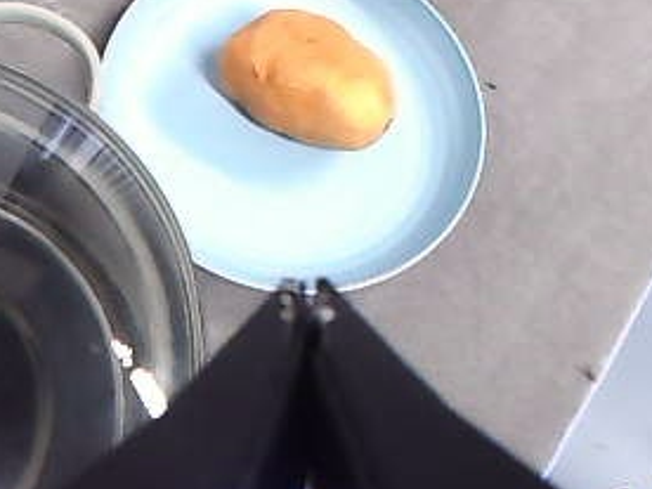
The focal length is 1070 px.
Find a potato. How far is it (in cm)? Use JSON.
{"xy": [296, 72], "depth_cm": 51.9}
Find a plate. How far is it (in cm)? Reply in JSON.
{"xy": [275, 209], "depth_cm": 54.1}
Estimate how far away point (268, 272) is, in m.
0.52
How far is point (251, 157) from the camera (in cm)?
55.1
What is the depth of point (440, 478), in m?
0.08
